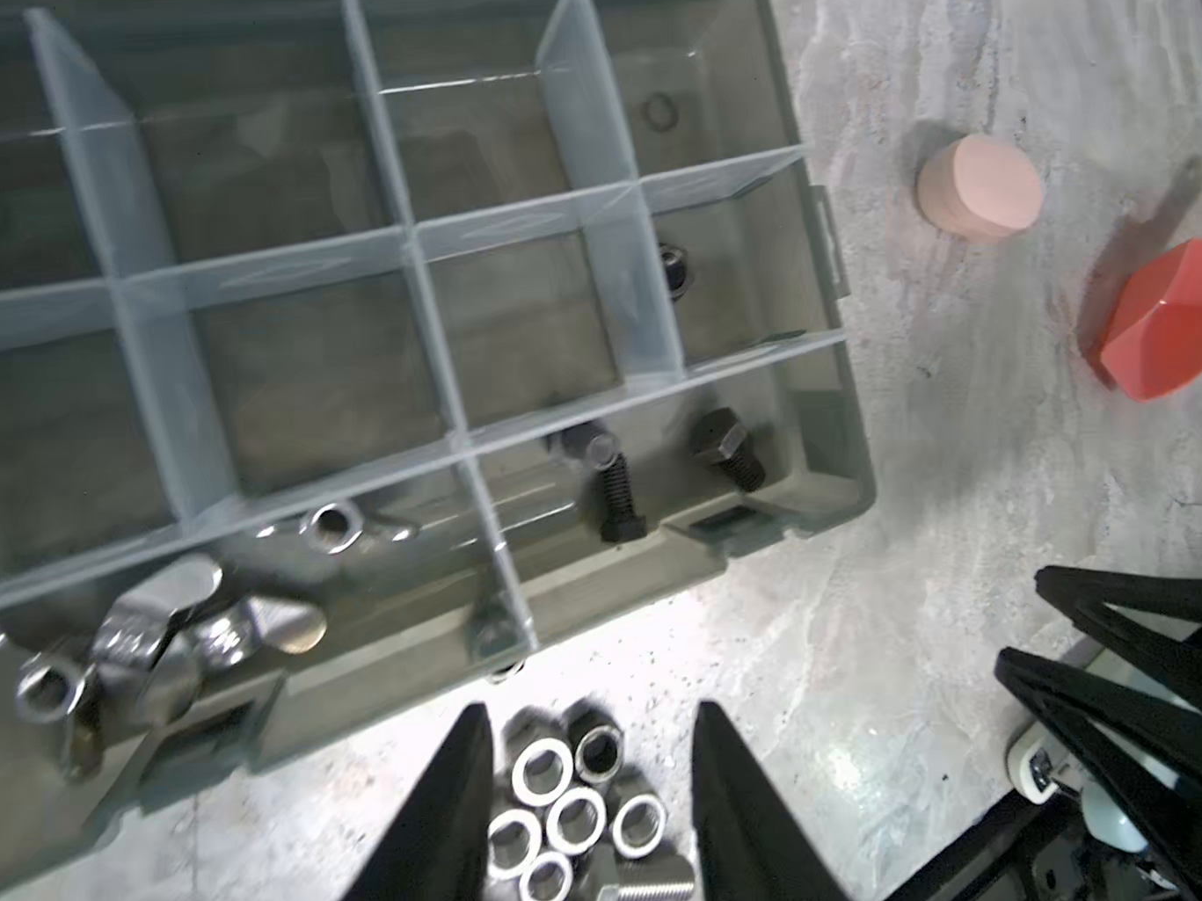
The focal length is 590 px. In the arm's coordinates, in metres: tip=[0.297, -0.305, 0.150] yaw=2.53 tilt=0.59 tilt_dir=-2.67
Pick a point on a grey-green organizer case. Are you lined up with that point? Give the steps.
Grey-green organizer case: pixel (220, 224)
Spot straight below the gripper: (498, 587)
Offset right in the image ≈ -0.087 m
Offset up in the image ≈ 0.110 m
Image right, in the arm's axes = (cos(yaw), sin(yaw)) = (cos(2.53), sin(2.53)) = (-0.819, 0.574)
Image up, in the arm's axes = (-sin(yaw), cos(yaw)) = (-0.574, -0.819)
Move = offset right × image right + offset up × image up = -0.087 × (-0.819, 0.574) + 0.110 × (-0.574, -0.819) = (0.008, -0.140) m
Goal = tip + move = (0.297, -0.305) + (0.008, -0.140) = (0.305, -0.445) m
Distance to move = √(0.008² + (-0.140)²) = 0.140 m
Lined up (within 0.02 m)? 0.140 ≥ 0.02, so no
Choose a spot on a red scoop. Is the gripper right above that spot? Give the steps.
Red scoop: pixel (1181, 301)
Spot straight below the gripper: (498, 587)
Offset right in the image ≈ 0.384 m
Offset up in the image ≈ 0.106 m
Image right, in the arm's axes = (cos(yaw), sin(yaw)) = (cos(2.53), sin(2.53)) = (-0.819, 0.574)
Image up, in the arm's axes = (-sin(yaw), cos(yaw)) = (-0.574, -0.819)
Move = offset right × image right + offset up × image up = 0.384 × (-0.819, 0.574) + 0.106 × (-0.574, -0.819) = (-0.375, 0.134) m
Goal = tip + move = (0.297, -0.305) + (-0.375, 0.134) = (-0.078, -0.171) m
Distance to move = √((-0.375)² + 0.134²) = 0.398 m
Lined up (within 0.02 m)? 0.398 ≥ 0.02, so no
